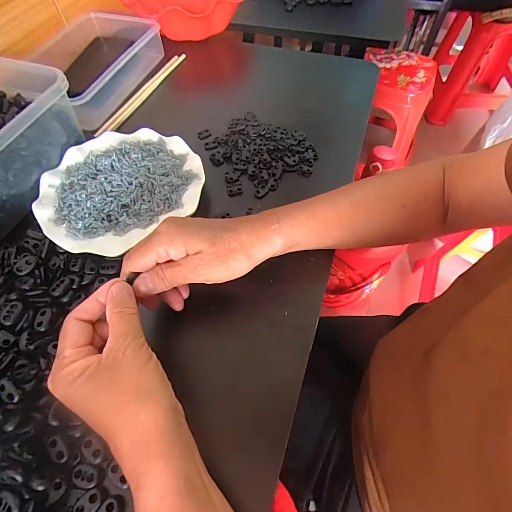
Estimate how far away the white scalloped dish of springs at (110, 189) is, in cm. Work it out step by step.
Endpoints: (32, 204), (198, 204)
Actual size ~ 19.5 cm
Size in the image = 198 - 32 = 166 px
Focal length ~ 320 px
Distance = focal length * actual size / size in the image = 320 * 19.5 / 166 = 37.6 cm
